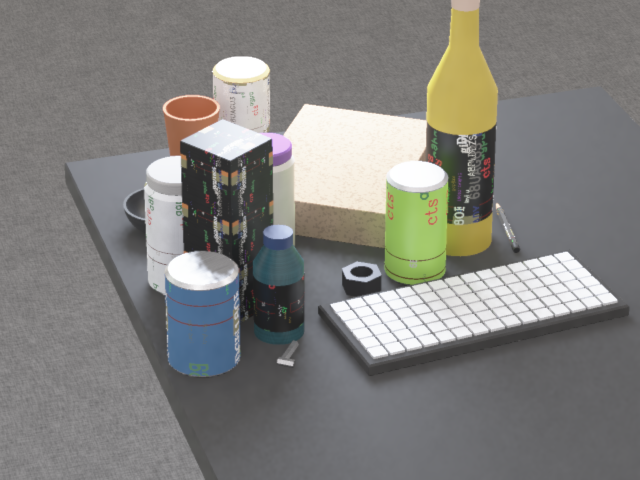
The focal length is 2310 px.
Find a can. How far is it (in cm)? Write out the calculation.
Position in the image: (202, 314)
Opposite edges: (201, 251), (204, 377)
Span in the image = sqrt((204 - 201)^2 + (377 - 251)^2) = 126 px
Physical span: about 12.7 cm
Depth = focal length * physical span / span in the image = 2310 * 12.7 / 126 = 232.8 cm
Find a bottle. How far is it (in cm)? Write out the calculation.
Position in the image: (464, 132)
Opposite edges: (426, 126), (495, 128)
Span in the image = sqrt((495 - 426)^2 + (128 - 126)^2) = 69 px
Physical span: about 7.4 cm
Depth = focal length * physical span / span in the image = 2310 * 7.4 / 69 = 247.7 cm
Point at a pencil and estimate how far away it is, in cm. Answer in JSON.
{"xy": [507, 229], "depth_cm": 258.5}
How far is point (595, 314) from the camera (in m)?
2.419
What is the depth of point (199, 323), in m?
2.298
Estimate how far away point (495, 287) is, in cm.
246.0
